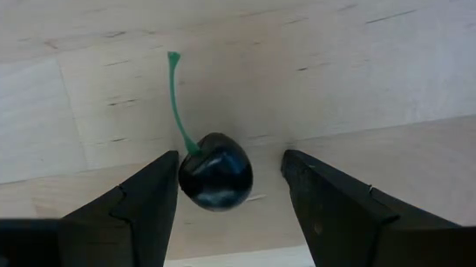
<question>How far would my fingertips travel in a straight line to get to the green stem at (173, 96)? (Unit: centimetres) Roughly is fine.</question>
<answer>~3 cm</answer>
